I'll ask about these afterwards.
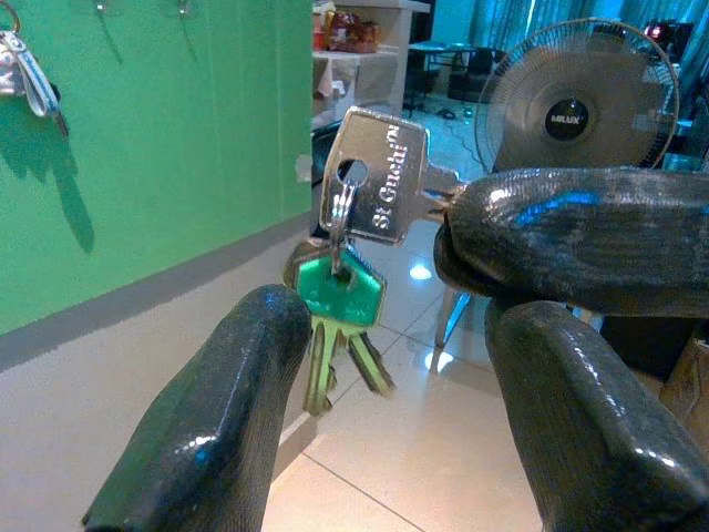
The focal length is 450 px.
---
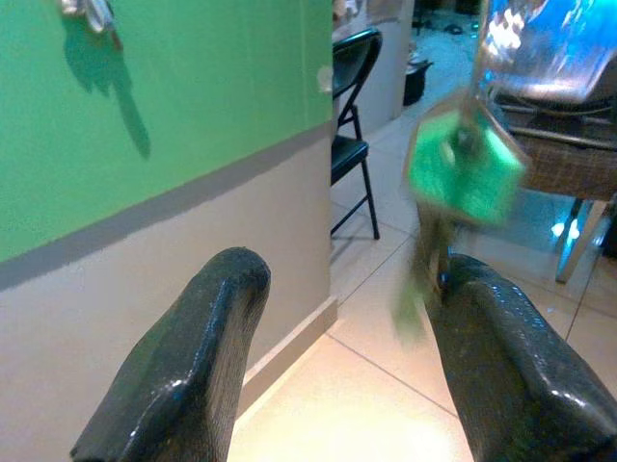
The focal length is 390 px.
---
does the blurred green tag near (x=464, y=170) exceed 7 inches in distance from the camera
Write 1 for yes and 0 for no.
0

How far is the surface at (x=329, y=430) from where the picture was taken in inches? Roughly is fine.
34 inches

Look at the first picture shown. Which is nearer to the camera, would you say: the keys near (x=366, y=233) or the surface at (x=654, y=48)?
The keys near (x=366, y=233)

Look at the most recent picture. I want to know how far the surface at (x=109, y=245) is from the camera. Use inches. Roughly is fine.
20 inches

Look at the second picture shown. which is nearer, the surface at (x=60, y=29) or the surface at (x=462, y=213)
The surface at (x=462, y=213)

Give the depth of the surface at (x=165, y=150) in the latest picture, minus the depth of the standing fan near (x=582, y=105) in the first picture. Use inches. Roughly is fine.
-22 inches

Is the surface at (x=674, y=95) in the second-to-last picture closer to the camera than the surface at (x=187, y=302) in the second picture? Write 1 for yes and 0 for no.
0

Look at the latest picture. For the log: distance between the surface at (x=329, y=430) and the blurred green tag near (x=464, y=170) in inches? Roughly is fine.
36 inches

